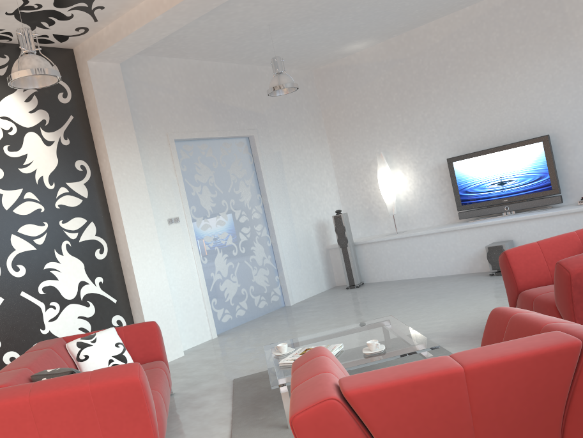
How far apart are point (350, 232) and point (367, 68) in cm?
255

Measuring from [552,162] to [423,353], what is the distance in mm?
4404

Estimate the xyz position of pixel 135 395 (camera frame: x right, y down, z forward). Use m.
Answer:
(-0.85, 0.95, 3.06)

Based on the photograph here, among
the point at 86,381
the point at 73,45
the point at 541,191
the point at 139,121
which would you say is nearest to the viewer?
the point at 86,381

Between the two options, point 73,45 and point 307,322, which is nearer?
point 73,45

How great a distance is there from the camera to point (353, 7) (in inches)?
263

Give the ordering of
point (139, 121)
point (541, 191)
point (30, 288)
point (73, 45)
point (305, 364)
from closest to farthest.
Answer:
point (305, 364) < point (30, 288) < point (73, 45) < point (139, 121) < point (541, 191)

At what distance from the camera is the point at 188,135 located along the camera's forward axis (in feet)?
23.2

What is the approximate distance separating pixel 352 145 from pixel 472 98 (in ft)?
6.73

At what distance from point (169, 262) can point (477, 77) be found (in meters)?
4.77

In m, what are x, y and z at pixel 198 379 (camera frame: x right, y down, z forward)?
(-0.84, 1.46, 5.17)

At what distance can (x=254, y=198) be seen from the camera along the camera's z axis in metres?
7.97

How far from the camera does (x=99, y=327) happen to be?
580 centimetres

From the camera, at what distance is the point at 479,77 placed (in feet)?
25.2

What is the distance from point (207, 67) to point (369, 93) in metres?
2.63

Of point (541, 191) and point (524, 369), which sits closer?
point (524, 369)

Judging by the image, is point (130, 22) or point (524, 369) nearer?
point (524, 369)

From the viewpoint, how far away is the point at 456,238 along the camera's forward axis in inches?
299

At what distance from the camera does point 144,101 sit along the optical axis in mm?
6674

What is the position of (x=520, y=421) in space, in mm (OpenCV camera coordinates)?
(739, 652, 1823)

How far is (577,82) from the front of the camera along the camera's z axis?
694 centimetres

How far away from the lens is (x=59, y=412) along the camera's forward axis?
118 inches

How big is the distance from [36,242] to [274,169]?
3.69 metres
